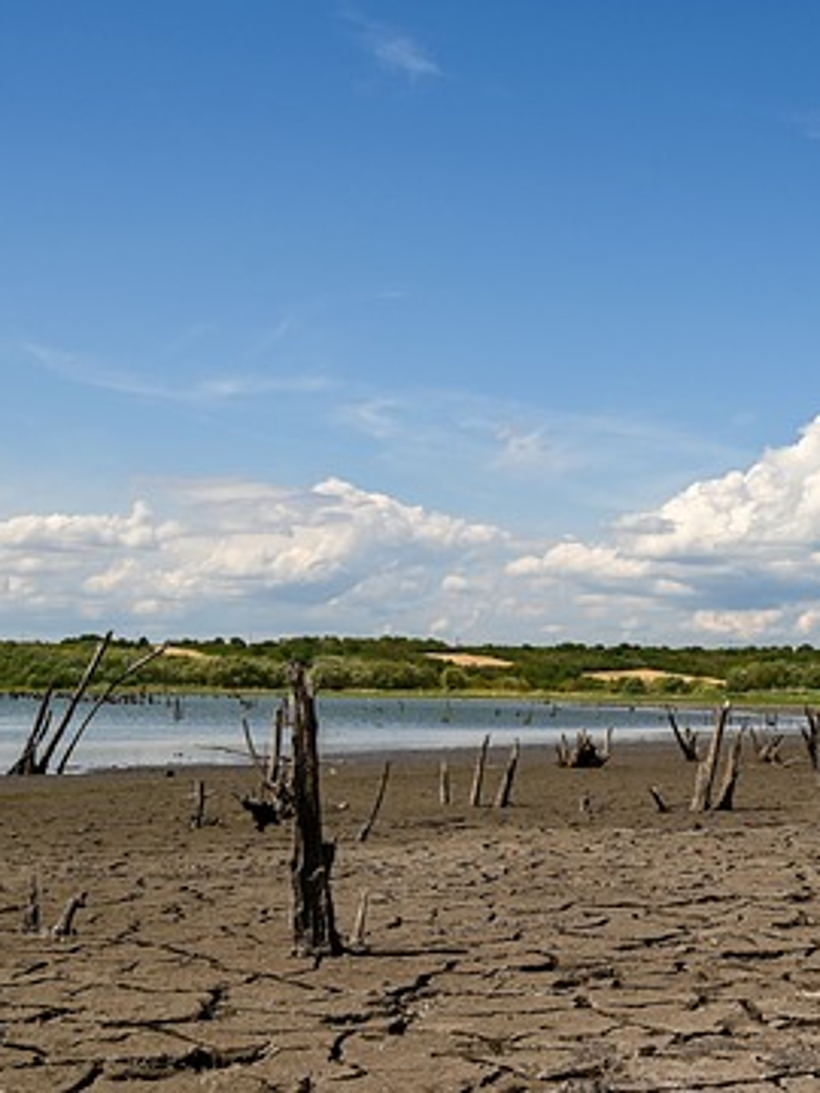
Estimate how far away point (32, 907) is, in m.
8.85
